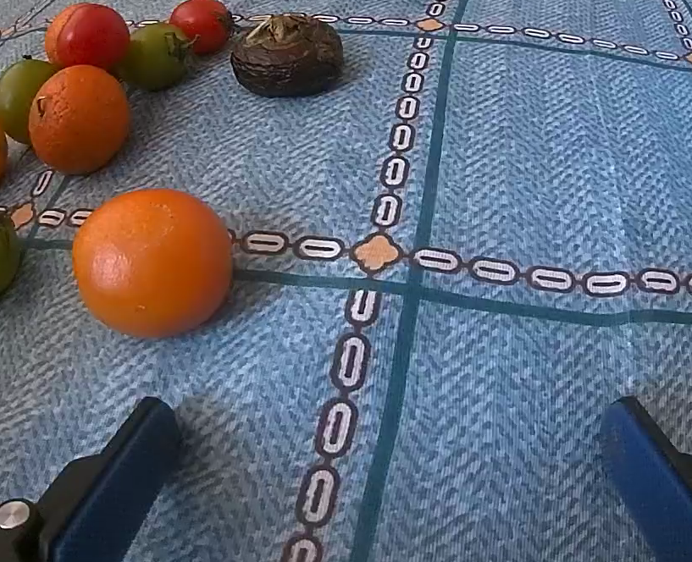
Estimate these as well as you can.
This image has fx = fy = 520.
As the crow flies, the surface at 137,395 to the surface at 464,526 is 3 in.
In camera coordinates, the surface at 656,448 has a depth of 3 in.
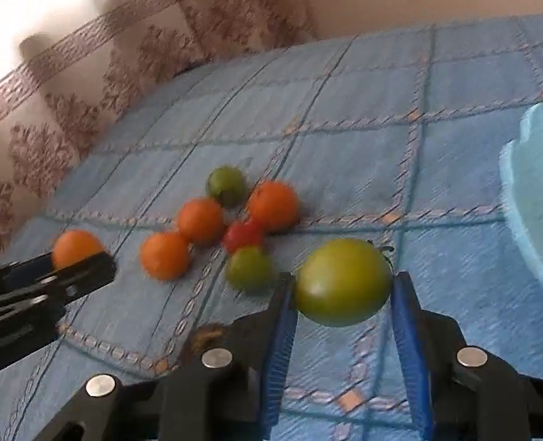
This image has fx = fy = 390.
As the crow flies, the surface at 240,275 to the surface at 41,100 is 19 in.
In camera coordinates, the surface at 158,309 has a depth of 11 in.
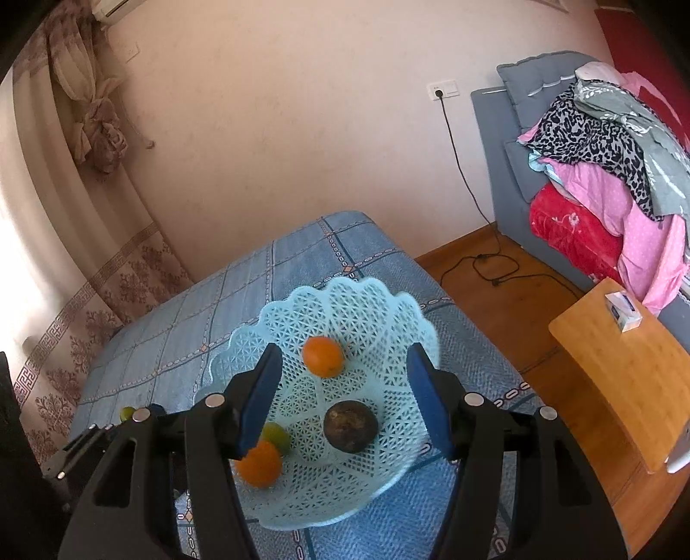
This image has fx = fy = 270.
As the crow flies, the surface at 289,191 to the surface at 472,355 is 43 in.
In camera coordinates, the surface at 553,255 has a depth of 40 in.
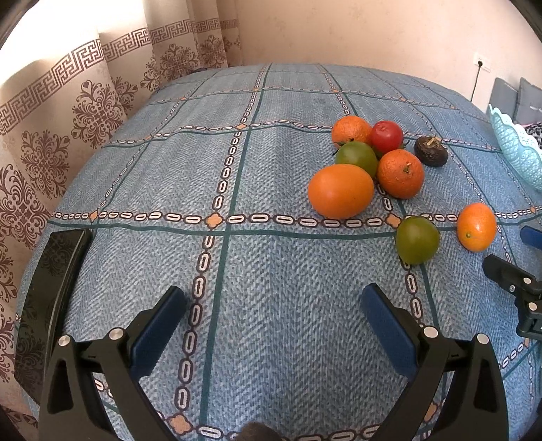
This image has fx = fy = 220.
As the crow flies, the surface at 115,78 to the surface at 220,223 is 19 in.
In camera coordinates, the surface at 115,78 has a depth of 12 in.
